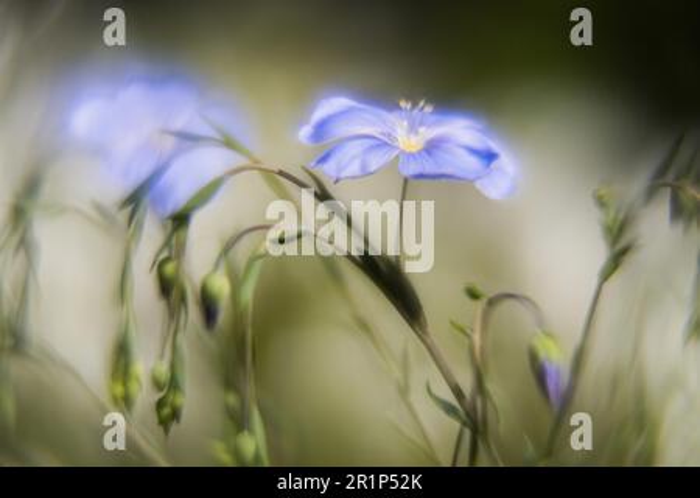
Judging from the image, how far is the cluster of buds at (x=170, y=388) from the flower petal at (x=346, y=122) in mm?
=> 50
